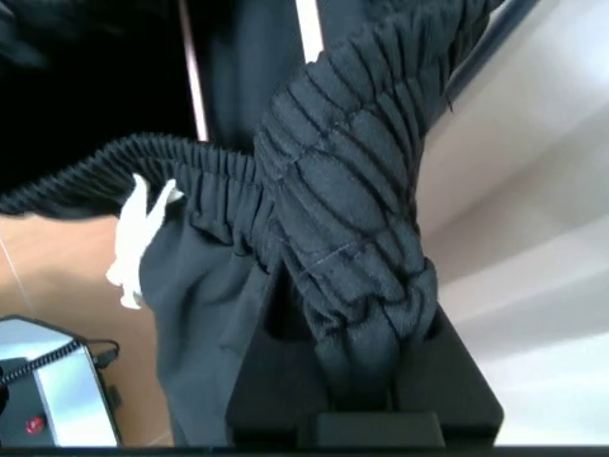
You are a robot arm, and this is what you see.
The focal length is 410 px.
The camera sees the spot at (532, 296) at a depth of 78.3 cm.
The camera's distance to the spot at (23, 239) is greater than its distance to the spot at (499, 62) by 51.1 cm.
Measured from the camera, the farther of the spot at (98, 343) and the spot at (585, 99) is the spot at (98, 343).
When the spot at (599, 366) and the spot at (79, 311) are compared by camera distance, the farther is the spot at (79, 311).
The actual distance between the spot at (98, 343) and the spot at (79, 311) is close to 22.9 cm.
